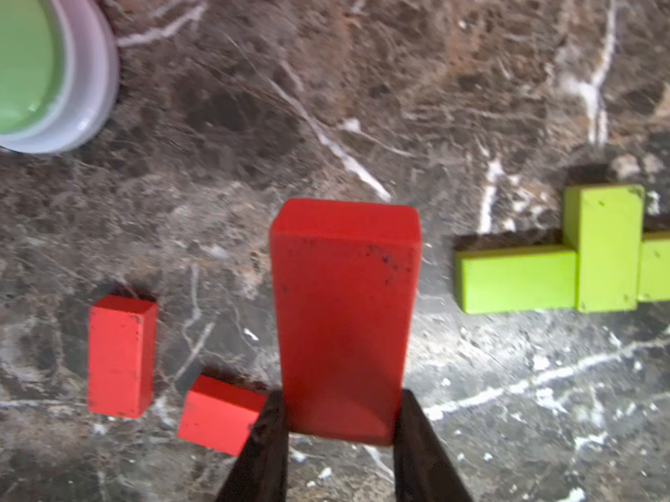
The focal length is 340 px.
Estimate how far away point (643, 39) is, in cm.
16.8
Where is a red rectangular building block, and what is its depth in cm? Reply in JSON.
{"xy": [223, 408], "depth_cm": 18.9}
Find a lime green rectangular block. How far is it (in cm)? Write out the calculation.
Pixel: (602, 208)
Endpoints: (600, 311), (604, 185)
Span in the image = sqrt((604 - 600)**2 + (311 - 185)**2) = 126 px
Actual span ~ 6.1 cm
Depth = focal length * actual span / span in the image = 340 * 6.1 / 126 = 16.5 cm
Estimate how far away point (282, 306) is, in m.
0.072
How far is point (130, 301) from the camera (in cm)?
19.3
